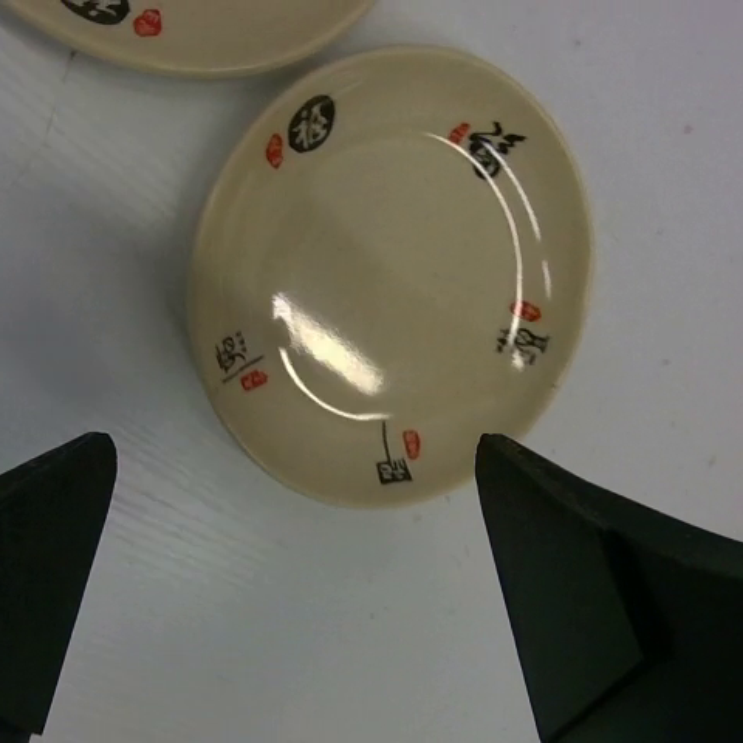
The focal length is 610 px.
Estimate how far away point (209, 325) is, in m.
0.180
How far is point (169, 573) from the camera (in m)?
0.207
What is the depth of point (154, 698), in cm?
21.7
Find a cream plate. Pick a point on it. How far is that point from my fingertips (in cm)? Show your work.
Where the fingertips would meet: pixel (293, 446), depth: about 14.9 cm
Cream plate: pixel (392, 280), depth: about 20.6 cm
Forward = object depth - fingertip depth = 20.6 - 14.9 = 5.7 cm
Right of the fingertips: about 3.2 cm
Down from the fingertips: about -5.0 cm
Straight-line distance = sqrt(forward^2 + right^2 + down^2) = sqrt(5.7^2 + 3.2^2 + (-5.0)^2) = 8.2 cm
